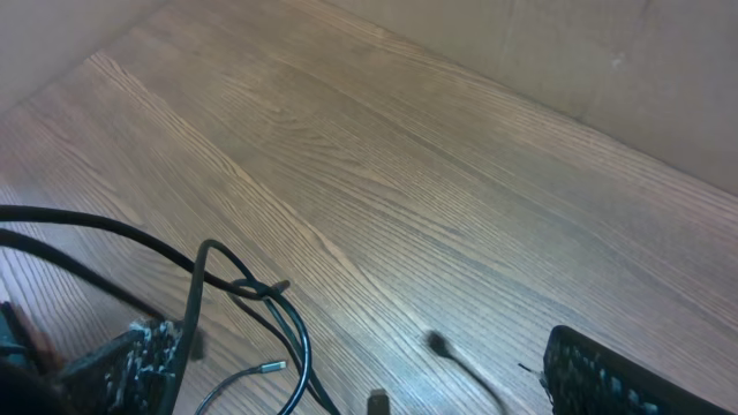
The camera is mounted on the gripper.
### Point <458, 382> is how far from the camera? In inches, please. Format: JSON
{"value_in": 16.4}

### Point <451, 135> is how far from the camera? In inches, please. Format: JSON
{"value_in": 22.6}

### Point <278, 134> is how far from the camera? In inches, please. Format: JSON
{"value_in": 24.5}

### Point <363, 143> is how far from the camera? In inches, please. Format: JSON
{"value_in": 23.2}

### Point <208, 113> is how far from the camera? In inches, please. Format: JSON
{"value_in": 26.2}

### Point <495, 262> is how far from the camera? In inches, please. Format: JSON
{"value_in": 18.7}

